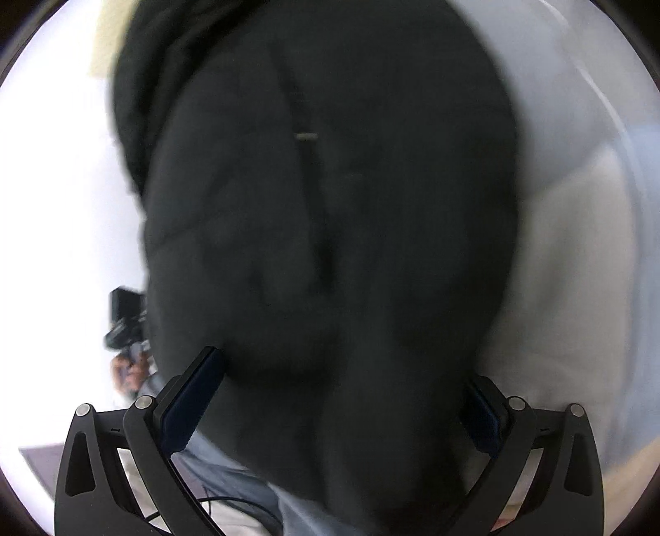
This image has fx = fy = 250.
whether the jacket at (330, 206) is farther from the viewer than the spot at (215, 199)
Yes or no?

no

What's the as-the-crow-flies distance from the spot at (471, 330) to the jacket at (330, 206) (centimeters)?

That's roughly 7.3 cm.

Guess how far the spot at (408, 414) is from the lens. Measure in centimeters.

The spot at (408, 414) sits about 7.8 cm away.

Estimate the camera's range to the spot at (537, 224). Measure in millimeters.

The spot at (537, 224) sits about 69 mm away.

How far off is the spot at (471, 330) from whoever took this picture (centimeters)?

The spot at (471, 330) sits about 7.7 cm away.

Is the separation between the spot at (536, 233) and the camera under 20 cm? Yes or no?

yes

